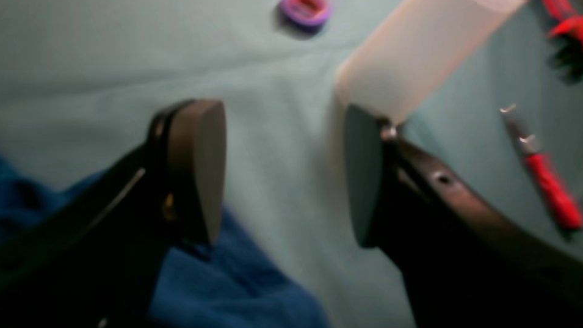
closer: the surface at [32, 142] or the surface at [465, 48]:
surface at [32, 142]
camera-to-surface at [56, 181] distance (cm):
19.2
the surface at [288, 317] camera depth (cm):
21.0
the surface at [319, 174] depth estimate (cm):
26.3
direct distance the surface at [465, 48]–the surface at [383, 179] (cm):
21.2
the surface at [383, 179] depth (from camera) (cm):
8.5
